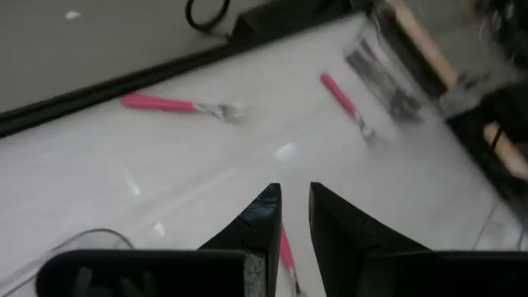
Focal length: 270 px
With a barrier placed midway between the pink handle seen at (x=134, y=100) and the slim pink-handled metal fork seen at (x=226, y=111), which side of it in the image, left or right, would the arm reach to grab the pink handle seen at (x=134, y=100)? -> left
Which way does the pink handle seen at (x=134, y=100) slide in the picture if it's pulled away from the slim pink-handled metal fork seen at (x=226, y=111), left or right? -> left
